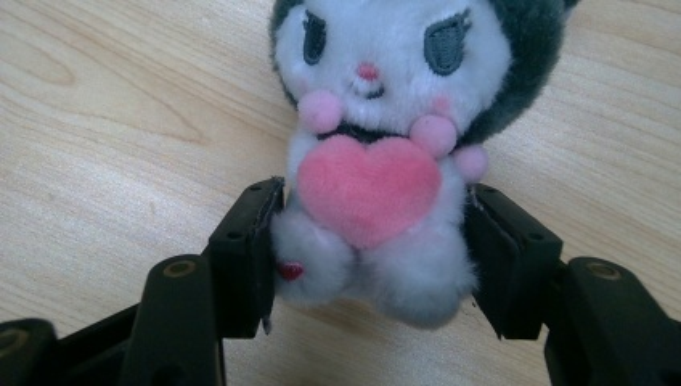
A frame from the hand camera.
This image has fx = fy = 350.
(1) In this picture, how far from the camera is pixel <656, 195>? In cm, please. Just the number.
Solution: 12.7
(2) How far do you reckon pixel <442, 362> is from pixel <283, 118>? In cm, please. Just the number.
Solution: 10.4
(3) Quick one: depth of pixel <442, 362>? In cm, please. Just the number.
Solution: 12.5
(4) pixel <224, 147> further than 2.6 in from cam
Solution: yes
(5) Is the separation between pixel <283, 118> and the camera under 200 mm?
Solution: yes
